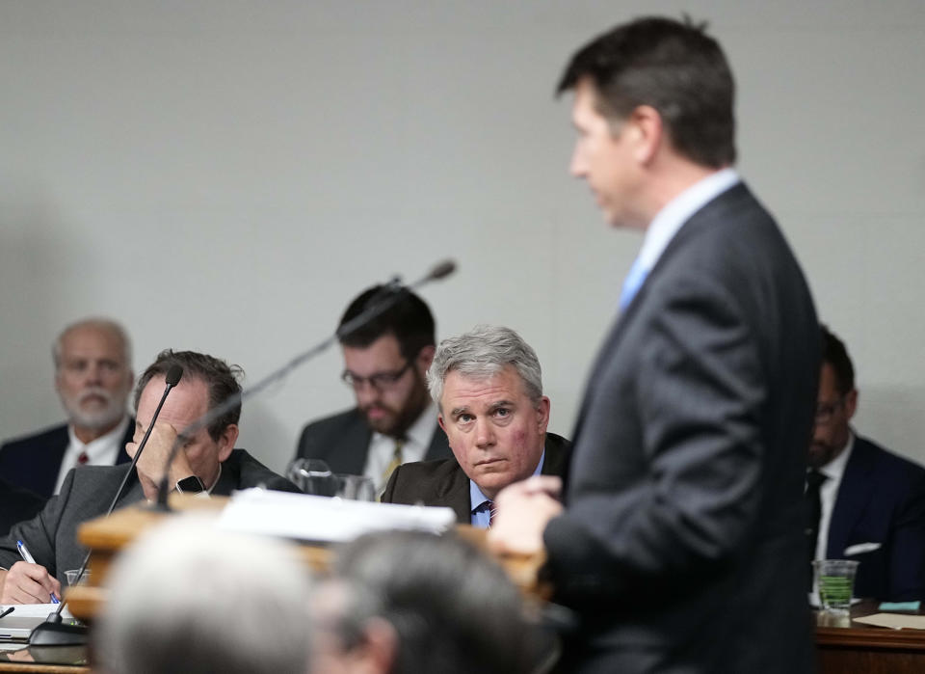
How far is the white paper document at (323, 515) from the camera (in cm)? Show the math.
Opposite edges: (223, 507), (446, 530)
Physical size parallel to the image plane ≈ 29.0 cm
Size in pixels = √((446 - 223)² + (530 - 507)²) = 224 px
Focal length ≈ 2780 px
Distance = focal length × physical size / size in pixels = 2780 × 29.0 / 224 = 359.9 cm
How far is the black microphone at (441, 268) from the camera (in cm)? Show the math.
Opposite edges: (425, 278), (457, 262)
Physical size parallel to the image plane ≈ 5.3 cm
Size in pixels = √((457 - 425)² + (278 - 262)²) = 36 px
Distance = focal length × physical size / size in pixels = 2780 × 5.3 / 36 = 409.3 cm
